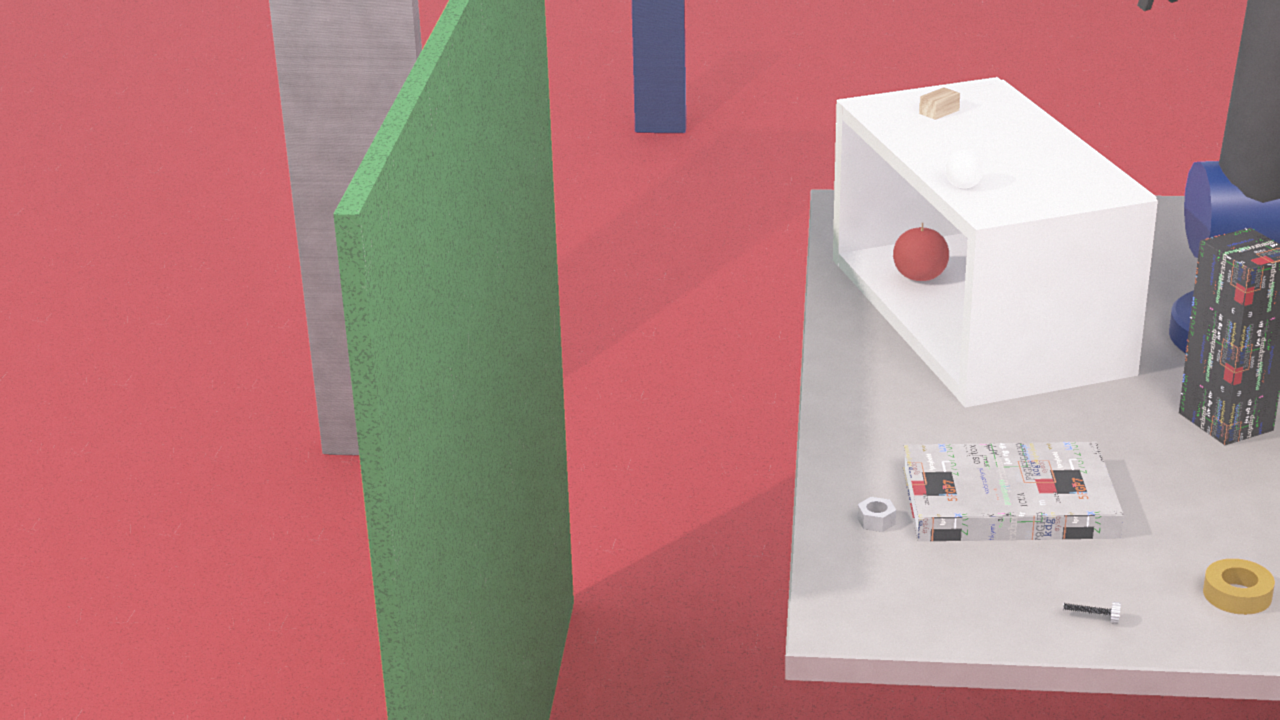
Estimate the distance from the camera to the block at (939, 103). A rough figure will do.
About 2.3 meters

How far is point (1230, 419) to the book at (1011, 492)? A rough figure will do.
About 0.3 meters

What distance separates the nut at (876, 514) from point (1222, 429)? A rough figure will do.
About 0.4 meters

Looking at this photo, what's the depth of the book at (1011, 492)? A rough figure will do.
About 1.9 meters

I'd like to know the distance between the block at (939, 103) and point (851, 459). A rough figure will do.
About 0.5 meters

